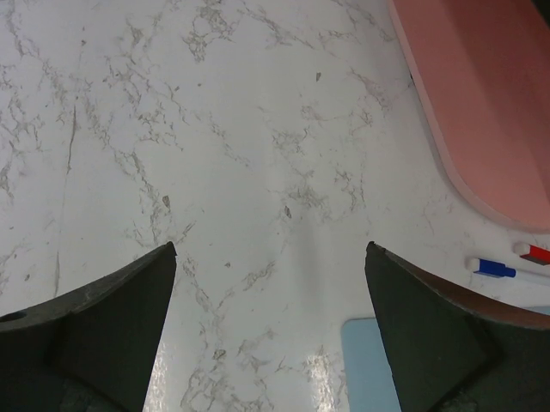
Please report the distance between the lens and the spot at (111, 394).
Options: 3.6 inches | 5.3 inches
3.6 inches
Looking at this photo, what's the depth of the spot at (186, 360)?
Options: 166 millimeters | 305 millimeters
305 millimeters
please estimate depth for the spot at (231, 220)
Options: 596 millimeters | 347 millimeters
347 millimeters
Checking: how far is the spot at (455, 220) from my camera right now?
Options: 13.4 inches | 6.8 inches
13.4 inches
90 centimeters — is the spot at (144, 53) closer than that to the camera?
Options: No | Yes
Yes
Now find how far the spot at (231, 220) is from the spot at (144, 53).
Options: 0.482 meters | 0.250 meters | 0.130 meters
0.250 meters
